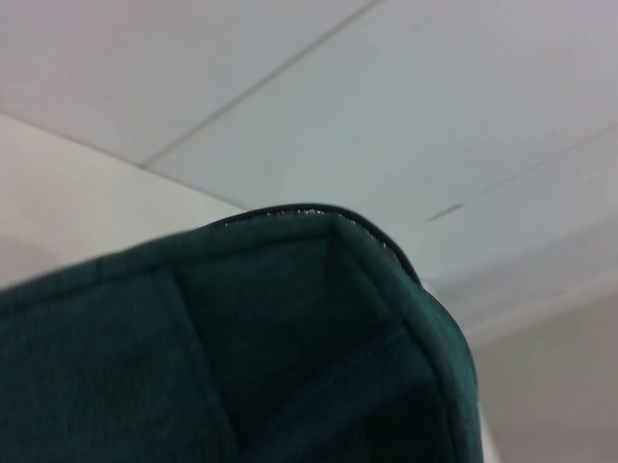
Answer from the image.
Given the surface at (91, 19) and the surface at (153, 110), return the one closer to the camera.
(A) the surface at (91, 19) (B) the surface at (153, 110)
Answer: A
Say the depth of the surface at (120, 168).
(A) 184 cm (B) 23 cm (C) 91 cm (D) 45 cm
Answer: D
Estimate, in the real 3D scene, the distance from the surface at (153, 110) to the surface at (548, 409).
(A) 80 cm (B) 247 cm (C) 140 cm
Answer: C
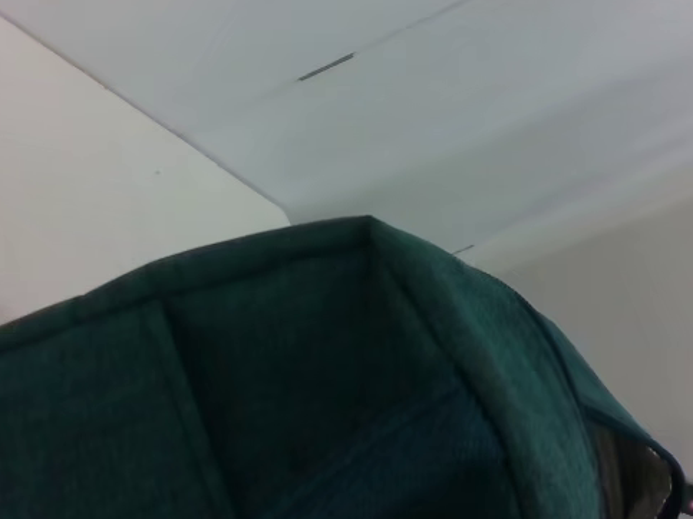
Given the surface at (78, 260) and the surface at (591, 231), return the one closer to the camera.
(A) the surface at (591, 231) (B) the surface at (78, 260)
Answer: B
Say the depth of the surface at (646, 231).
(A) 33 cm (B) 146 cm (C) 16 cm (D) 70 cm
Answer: B
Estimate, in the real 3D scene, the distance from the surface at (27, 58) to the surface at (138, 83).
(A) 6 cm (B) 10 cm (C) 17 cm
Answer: B
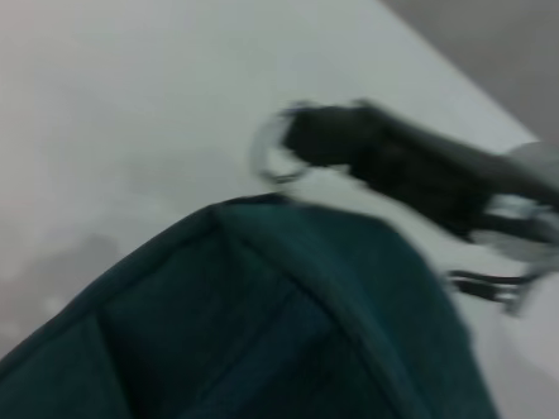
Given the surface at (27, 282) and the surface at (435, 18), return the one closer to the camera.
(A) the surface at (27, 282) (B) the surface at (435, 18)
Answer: A
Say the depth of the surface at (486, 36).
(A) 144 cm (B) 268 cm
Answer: A
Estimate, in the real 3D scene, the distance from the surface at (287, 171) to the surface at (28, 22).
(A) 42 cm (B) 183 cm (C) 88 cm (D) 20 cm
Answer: D
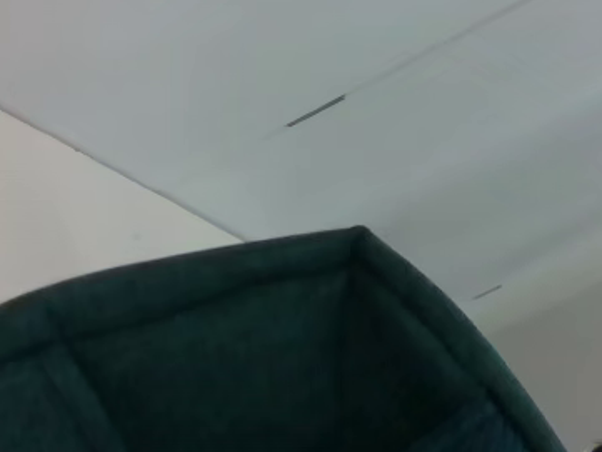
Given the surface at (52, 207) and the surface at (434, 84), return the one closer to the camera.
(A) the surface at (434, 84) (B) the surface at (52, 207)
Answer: B
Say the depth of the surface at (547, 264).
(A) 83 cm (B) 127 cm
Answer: B
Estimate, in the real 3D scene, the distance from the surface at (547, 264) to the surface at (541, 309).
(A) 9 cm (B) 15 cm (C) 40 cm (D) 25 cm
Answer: D
